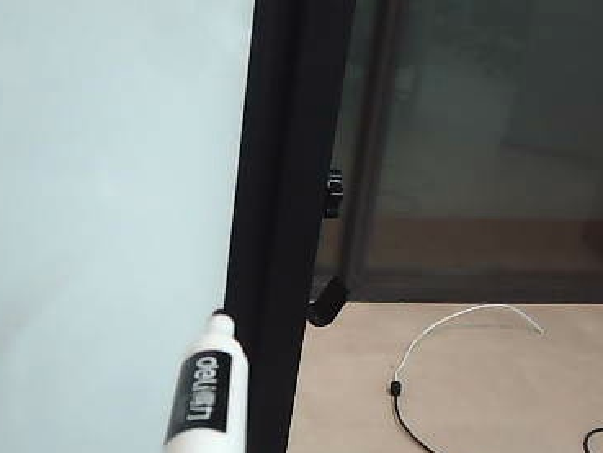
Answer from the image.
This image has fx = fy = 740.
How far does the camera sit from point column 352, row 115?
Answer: 2.03 m.
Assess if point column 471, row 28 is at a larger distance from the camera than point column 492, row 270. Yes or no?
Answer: No.
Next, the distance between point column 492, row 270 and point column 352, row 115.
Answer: 0.68 m.
